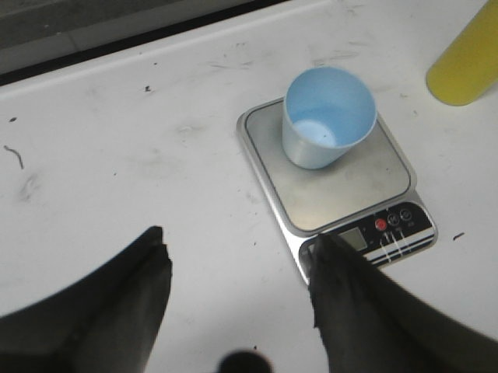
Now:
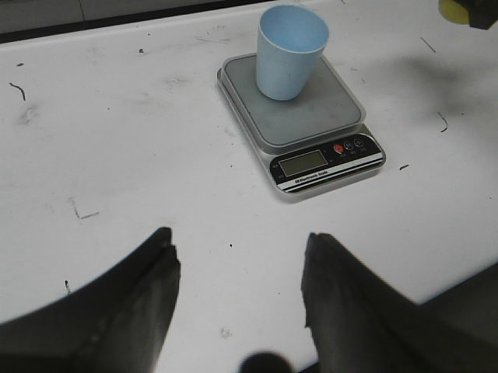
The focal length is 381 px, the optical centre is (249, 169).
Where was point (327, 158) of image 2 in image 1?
[366, 239]
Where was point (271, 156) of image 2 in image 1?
[300, 239]
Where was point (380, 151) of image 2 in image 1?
[432, 225]
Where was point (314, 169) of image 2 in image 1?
hidden
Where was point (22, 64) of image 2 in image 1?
[15, 118]
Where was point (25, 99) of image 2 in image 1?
[23, 167]
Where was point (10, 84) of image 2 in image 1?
[5, 147]
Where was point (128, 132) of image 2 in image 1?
[137, 205]
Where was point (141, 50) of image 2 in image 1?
[147, 88]
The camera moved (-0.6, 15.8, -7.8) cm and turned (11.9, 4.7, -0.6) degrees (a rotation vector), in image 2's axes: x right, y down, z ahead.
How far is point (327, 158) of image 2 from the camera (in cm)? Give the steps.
Match in image 1: (366, 239)
Lens distortion: small
Without the rotation = (366, 239) rotated by (-11.9, -4.7, 0.6) degrees = (337, 324)
Shift in y = 324 - 158 = 166 px
Pixels from centre = 324 - 169 = 155 px
Depth = (focal length * move down - pixels from centre * move ahead) / shift = (381 * 15.8 - 155 * (-7.8)) / 166 = (6019.8 - (-1209)) / 166 = 7228.8 / 166 = 43.5 cm
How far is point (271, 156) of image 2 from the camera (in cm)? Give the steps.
Match in image 1: (300, 239)
Lens distortion: small
Without the rotation = (300, 239) rotated by (-11.9, -4.7, 0.6) degrees = (269, 325)
Shift in y = 325 - 156 = 169 px
Pixels from centre = 325 - 169 = 156 px
Depth = (focal length * move down - pixels from centre * move ahead) / shift = (381 * 15.8 - 156 * (-7.8)) / 169 = (6019.8 - (-1216.8)) / 169 = 7236.6 / 169 = 42.8 cm
